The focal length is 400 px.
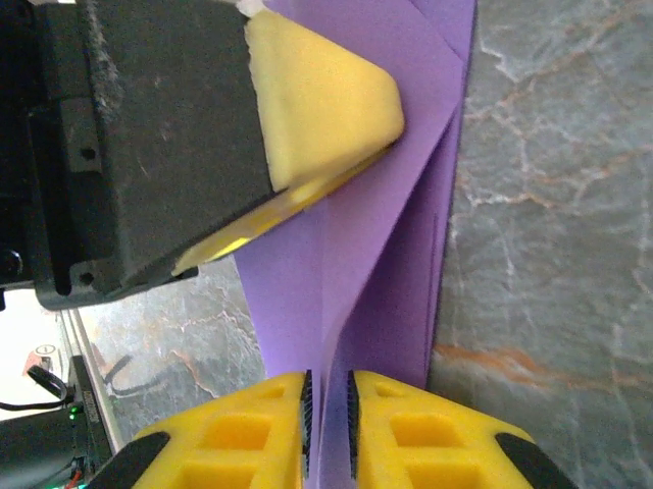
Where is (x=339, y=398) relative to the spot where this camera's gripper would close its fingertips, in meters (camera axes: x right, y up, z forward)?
(0.002, -0.008, 0.015)

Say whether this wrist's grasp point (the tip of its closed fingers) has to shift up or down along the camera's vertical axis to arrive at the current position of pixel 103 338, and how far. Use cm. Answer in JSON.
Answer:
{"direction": "down", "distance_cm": 5.1}

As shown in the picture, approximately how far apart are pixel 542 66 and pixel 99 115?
0.275 ft

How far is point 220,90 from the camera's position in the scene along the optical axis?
0.244 feet

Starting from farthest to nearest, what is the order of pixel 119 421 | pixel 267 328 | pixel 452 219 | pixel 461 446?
pixel 119 421 > pixel 267 328 > pixel 452 219 > pixel 461 446

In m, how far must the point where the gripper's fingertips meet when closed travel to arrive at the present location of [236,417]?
0.028

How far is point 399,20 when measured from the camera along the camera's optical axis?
0.330 feet

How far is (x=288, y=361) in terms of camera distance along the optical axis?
12.9 cm

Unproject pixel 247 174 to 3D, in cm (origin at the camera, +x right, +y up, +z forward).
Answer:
(-1.5, 1.2, 7.4)

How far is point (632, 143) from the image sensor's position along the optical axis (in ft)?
0.206

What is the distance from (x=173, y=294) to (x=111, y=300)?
13.5cm

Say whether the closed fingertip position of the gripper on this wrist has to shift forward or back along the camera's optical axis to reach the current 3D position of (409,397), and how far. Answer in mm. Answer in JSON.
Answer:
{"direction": "back", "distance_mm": 17}

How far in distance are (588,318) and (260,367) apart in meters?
0.109

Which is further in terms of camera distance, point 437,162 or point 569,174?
point 437,162

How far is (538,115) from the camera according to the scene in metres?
0.074

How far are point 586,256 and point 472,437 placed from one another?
0.036 m

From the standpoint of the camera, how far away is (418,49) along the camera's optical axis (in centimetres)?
9.6

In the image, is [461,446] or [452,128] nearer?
[461,446]

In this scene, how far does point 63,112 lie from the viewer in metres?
0.081

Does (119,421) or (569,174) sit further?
(119,421)

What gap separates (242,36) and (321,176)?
3.0 cm

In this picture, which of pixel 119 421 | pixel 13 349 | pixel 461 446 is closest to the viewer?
pixel 461 446

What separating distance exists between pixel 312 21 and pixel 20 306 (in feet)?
2.115

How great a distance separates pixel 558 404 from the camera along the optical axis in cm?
6.9

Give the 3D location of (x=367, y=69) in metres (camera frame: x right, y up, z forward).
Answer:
(0.008, 0.038, 0.088)

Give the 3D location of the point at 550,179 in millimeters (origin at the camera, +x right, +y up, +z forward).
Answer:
(40, 11, 72)

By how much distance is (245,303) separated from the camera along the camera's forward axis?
15.5 centimetres
